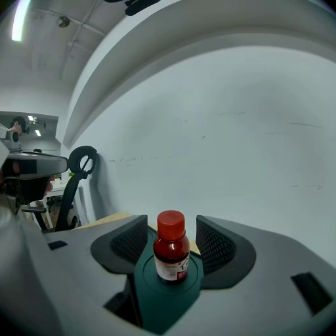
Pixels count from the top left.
Judge whether the point at (233, 209) lies more than 0.09 metres away from the camera.
Answer:
Yes.
Judge whether the white wall near (258, 130) lies more than 0.4 metres away from the camera.
Answer:
No.
Judge whether the point at (203, 189) lies more than 0.2 metres away from the camera.
Answer:
Yes.
Judge whether the point at (241, 185) lies more than 0.3 metres away from the camera.
Answer:
No.
Judge whether the point at (92, 107) lies more than 0.3 metres away from the camera.
Answer:
Yes.
Judge whether the point at (230, 160) lies more than 0.1 metres away from the camera.
Answer:
Yes.
